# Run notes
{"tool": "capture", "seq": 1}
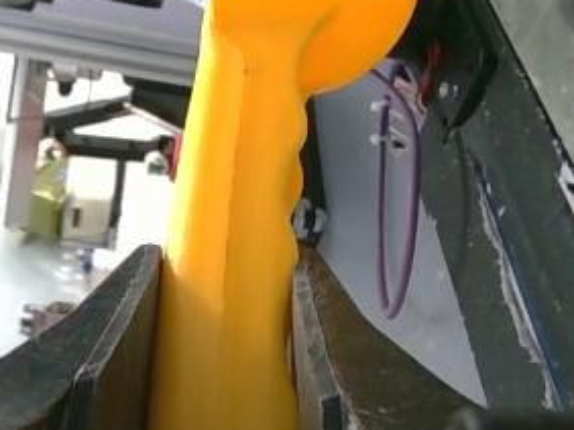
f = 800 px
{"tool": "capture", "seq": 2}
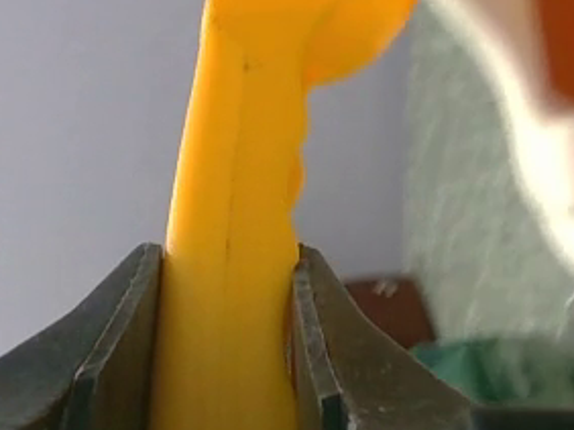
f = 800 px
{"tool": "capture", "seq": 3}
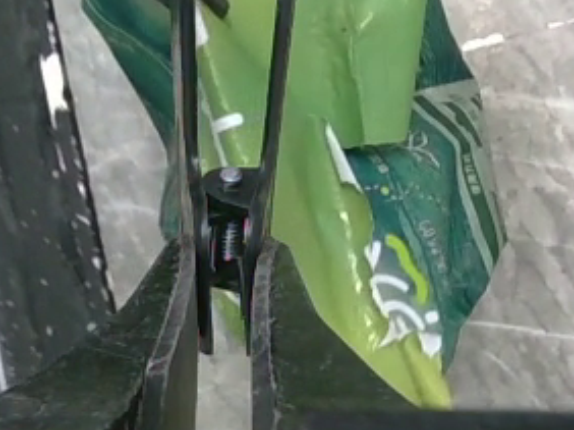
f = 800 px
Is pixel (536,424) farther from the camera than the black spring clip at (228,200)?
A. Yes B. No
B

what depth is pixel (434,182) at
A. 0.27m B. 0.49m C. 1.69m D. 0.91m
A

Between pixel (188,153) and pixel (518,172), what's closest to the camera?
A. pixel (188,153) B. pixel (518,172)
A

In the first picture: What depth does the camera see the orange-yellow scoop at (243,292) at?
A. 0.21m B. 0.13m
B

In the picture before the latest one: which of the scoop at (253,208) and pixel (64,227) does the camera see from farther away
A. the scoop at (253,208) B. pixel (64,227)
B

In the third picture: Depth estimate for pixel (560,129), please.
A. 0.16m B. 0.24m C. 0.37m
C

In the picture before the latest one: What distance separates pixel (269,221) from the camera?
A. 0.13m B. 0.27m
A

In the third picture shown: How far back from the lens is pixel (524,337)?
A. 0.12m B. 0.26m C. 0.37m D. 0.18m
C

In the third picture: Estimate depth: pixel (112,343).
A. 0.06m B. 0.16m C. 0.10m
C

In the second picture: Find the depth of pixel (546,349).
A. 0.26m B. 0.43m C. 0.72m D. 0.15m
B

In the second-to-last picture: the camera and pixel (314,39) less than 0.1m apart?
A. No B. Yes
A

